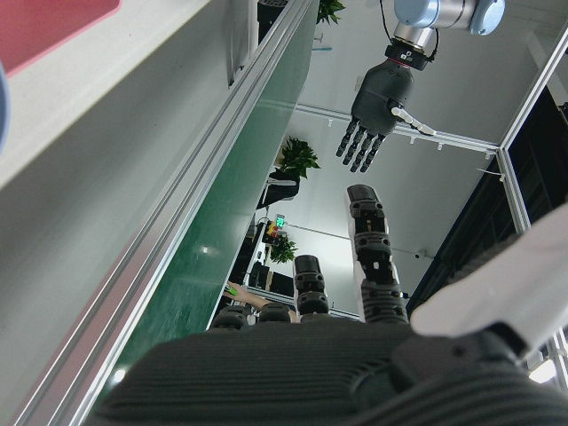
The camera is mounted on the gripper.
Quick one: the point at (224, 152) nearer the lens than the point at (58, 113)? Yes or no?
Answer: no
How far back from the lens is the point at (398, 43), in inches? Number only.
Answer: 28.7
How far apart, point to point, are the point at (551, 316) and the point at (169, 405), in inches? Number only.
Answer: 2.7
